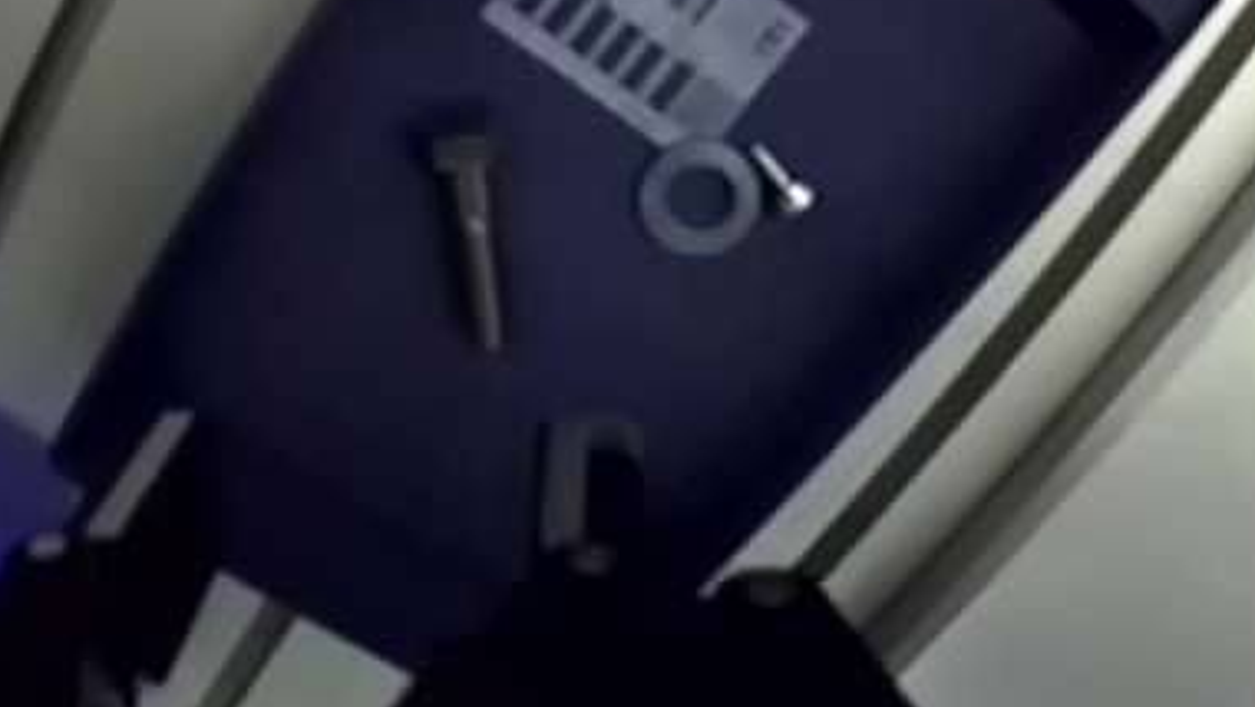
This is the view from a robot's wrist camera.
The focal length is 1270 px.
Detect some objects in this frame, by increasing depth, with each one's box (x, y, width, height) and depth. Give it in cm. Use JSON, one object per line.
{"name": "metal bolt", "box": [433, 132, 72, 222], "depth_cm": 22.1}
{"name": "metal washer", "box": [637, 139, 126, 119], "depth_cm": 24.2}

